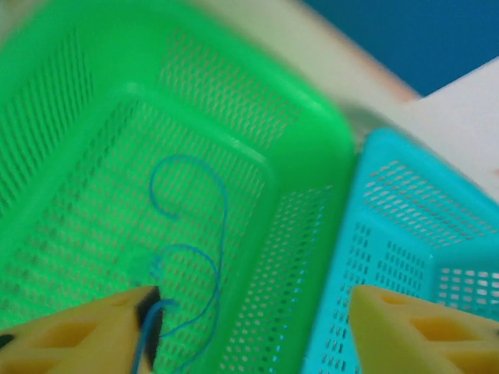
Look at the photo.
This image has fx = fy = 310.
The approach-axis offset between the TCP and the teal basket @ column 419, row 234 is 25.4cm.
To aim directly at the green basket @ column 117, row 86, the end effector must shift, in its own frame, up.
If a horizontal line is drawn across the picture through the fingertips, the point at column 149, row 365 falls below it.
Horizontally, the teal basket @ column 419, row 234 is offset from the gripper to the right.
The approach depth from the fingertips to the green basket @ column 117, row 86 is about 22.4cm.
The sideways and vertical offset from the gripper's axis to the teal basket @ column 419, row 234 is 21.2cm right and 15.0cm down.
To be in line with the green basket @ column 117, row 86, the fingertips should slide 12.6cm left.
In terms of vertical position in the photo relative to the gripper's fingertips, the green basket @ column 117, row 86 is further up.
